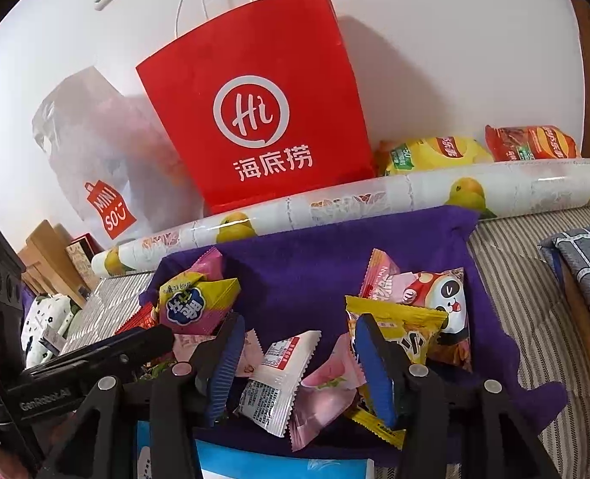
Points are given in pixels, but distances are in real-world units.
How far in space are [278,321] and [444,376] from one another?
148 mm

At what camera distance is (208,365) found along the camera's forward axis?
0.249 ft

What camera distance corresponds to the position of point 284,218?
269 mm

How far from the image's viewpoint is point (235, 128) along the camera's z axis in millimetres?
268

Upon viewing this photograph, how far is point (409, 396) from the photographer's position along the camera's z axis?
2.53 inches

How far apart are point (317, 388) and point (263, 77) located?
26.4 centimetres

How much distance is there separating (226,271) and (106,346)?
0.18 metres

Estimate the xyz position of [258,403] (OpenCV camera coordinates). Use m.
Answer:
(-0.022, 0.096, 0.132)

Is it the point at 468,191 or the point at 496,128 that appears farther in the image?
the point at 496,128

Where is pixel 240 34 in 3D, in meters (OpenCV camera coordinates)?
(-0.054, -0.201, 0.195)

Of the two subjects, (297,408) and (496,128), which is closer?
(297,408)

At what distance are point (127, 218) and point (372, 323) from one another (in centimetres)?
37.1

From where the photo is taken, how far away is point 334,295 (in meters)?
0.23

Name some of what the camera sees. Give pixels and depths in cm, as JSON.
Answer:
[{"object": "snack packets", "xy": [282, 384], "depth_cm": 13.2}]

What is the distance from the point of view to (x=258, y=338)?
0.727ft

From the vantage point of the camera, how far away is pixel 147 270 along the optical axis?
354mm

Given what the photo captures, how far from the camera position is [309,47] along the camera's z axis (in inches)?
7.88

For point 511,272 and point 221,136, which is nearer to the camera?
point 511,272
